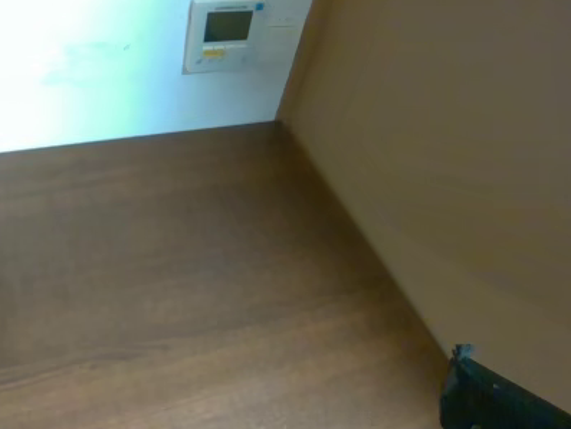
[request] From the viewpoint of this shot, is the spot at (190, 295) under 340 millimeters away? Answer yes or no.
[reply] No.
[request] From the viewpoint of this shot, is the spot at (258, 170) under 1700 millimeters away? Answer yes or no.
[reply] Yes.
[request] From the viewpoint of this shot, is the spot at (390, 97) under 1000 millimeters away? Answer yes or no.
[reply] Yes.
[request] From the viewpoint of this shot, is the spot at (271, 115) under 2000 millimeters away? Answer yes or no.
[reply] Yes.
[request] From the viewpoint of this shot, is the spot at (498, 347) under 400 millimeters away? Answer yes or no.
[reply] No.
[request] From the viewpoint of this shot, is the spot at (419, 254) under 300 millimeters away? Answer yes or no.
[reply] No.
